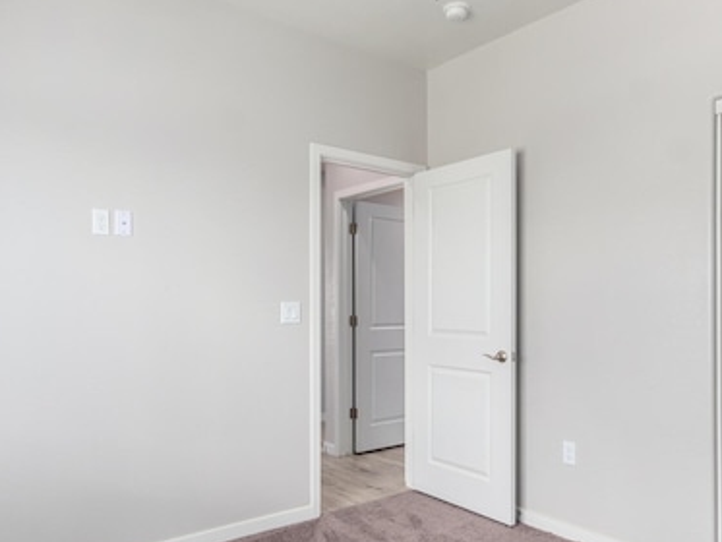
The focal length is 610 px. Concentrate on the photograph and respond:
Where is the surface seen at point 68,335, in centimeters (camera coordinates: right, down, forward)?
(-123, 28, 253)

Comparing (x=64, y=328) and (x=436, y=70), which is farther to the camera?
(x=436, y=70)

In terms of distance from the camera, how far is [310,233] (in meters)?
3.33

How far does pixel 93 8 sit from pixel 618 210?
99.5 inches

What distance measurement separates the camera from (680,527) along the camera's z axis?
2598 millimetres

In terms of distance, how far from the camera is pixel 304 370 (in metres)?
3.29

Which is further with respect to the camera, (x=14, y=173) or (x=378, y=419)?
(x=378, y=419)

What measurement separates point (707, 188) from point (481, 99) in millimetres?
1430

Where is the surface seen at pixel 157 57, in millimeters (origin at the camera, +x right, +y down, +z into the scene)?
(-946, -988, 2850)

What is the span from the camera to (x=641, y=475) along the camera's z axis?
2.76 m

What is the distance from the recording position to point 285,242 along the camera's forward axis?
324 cm

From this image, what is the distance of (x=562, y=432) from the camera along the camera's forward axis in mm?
3090

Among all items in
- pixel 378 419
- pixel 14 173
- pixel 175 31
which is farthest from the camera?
pixel 378 419

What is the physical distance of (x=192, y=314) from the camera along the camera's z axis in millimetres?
2891

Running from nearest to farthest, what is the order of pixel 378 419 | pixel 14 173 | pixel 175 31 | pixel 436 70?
pixel 14 173 < pixel 175 31 < pixel 436 70 < pixel 378 419

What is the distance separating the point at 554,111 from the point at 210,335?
6.85ft

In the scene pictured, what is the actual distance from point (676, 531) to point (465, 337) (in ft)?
4.45

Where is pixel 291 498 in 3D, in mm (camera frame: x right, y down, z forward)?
(-376, 1221, 3206)

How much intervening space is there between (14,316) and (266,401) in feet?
4.12

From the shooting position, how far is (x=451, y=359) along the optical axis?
11.5 ft

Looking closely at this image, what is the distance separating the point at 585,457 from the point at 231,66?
8.61 ft

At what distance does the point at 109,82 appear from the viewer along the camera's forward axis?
2698 mm

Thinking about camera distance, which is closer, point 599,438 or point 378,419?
point 599,438
